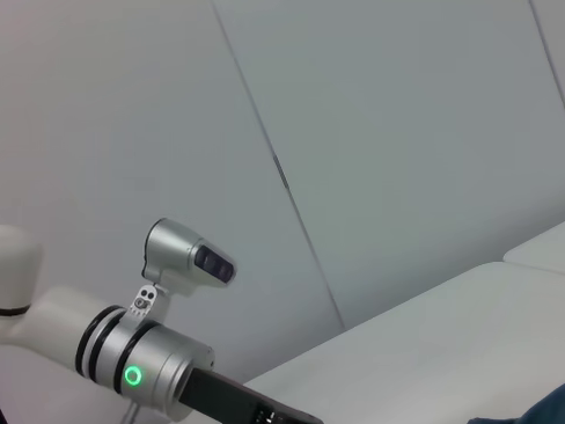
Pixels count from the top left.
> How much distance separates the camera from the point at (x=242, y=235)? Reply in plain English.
Its depth is about 91.5 centimetres.
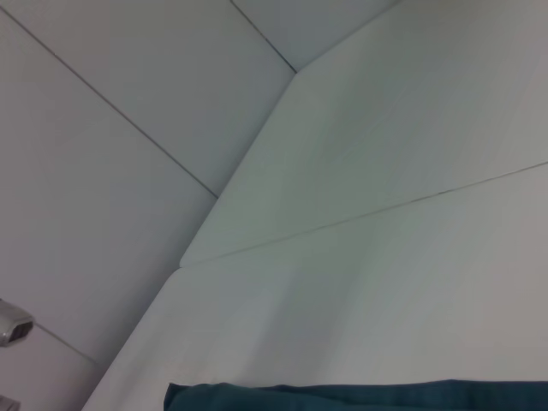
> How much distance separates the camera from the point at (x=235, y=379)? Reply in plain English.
Its depth is about 54.5 centimetres.
